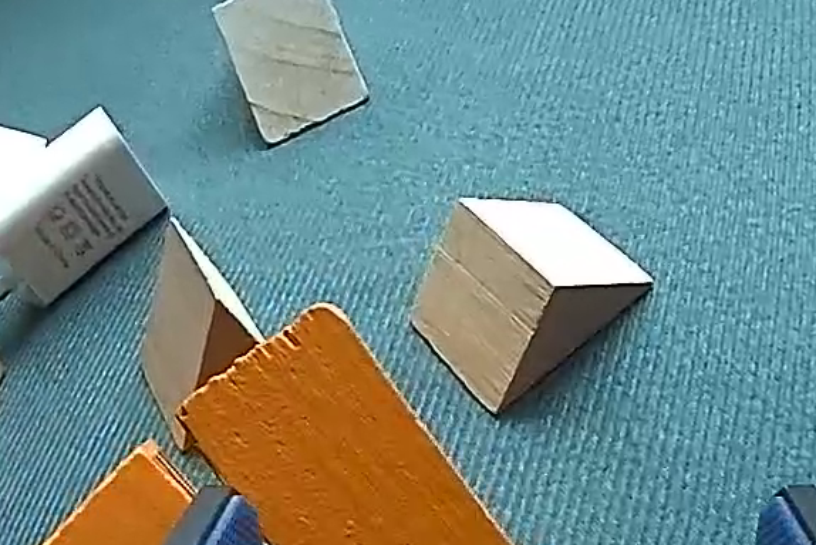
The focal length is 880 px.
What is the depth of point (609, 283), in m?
0.155
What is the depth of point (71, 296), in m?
0.206
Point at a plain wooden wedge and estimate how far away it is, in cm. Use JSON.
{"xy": [525, 299], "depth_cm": 15.0}
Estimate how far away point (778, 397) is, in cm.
14.3
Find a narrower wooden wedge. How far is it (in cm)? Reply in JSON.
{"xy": [198, 327], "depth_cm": 15.7}
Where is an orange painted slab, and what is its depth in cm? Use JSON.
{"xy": [368, 505], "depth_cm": 12.3}
